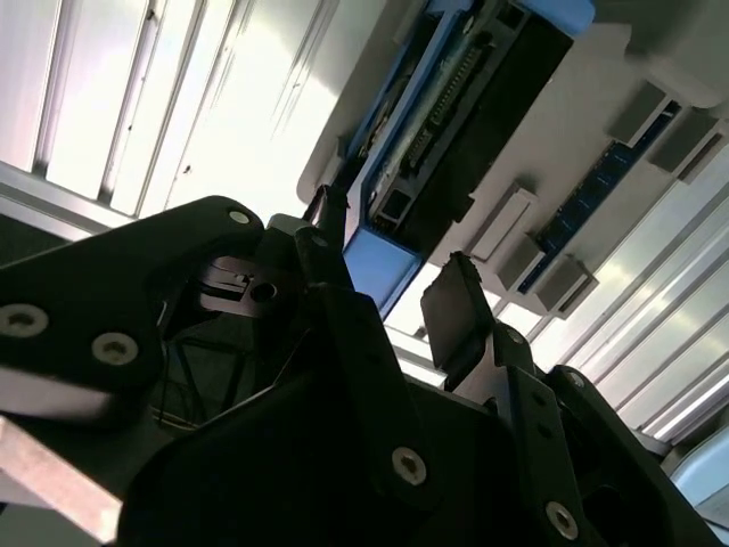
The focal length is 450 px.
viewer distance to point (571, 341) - 35.7 centimetres
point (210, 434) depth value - 6.4 centimetres
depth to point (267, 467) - 6.3 centimetres
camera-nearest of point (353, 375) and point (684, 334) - point (353, 375)
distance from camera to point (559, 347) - 36.0 centimetres
